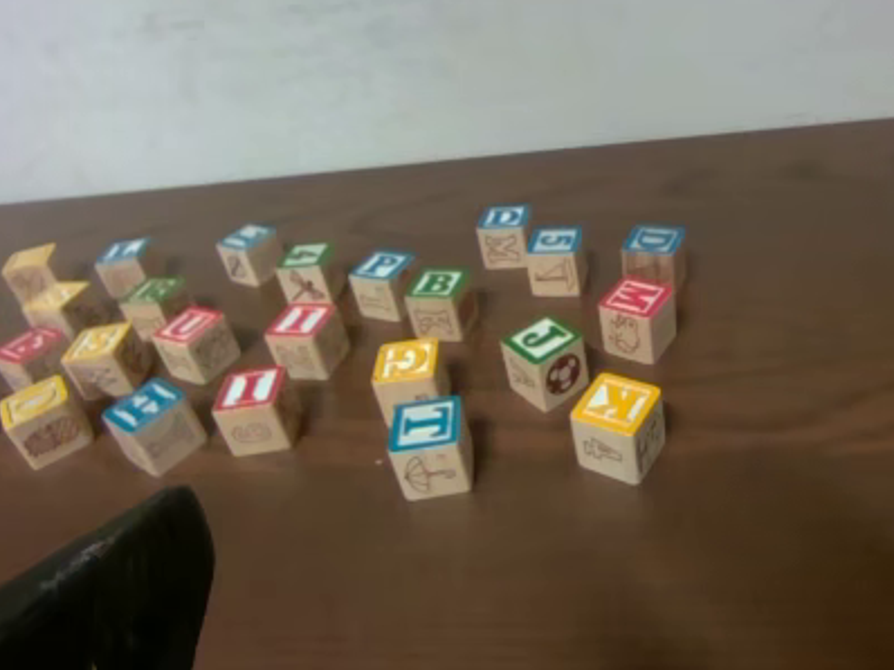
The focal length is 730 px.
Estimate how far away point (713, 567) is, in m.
0.270
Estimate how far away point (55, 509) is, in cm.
34.5
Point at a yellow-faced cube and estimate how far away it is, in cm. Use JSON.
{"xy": [41, 419], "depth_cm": 36.1}
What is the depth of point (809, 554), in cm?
26.9
